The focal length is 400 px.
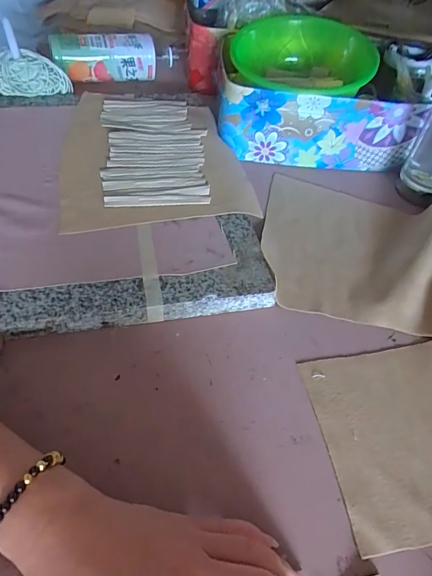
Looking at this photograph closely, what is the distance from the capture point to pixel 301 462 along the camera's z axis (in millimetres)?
305

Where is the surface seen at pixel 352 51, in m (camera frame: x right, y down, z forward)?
(0.185, -0.320, 0.539)

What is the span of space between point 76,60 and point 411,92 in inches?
19.29

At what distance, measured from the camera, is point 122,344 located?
0.354 meters

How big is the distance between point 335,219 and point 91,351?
0.324 metres

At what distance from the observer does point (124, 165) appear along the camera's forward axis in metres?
0.478

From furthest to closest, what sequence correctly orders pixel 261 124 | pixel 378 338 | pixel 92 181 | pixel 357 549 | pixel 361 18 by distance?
1. pixel 361 18
2. pixel 261 124
3. pixel 92 181
4. pixel 378 338
5. pixel 357 549

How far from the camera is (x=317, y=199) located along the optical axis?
1.700 feet

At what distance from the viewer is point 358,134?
1.703 feet

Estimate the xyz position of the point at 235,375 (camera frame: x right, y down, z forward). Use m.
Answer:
(0.017, 0.076, 0.344)

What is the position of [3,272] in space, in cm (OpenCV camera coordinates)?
(-19.5, -1.4, 36.5)

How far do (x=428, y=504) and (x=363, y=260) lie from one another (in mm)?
242

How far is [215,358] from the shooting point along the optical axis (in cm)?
35.1

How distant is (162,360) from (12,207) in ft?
0.766

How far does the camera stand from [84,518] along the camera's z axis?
0.228m

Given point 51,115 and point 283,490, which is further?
point 51,115

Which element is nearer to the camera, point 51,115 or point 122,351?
point 122,351

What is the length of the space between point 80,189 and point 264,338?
253 mm

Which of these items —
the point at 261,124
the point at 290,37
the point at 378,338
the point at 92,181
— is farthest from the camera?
the point at 290,37

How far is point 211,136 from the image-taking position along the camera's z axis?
1.745 feet

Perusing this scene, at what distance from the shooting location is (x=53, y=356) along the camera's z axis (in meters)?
0.342

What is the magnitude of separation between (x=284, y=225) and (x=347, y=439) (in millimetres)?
246

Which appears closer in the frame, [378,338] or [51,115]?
[378,338]
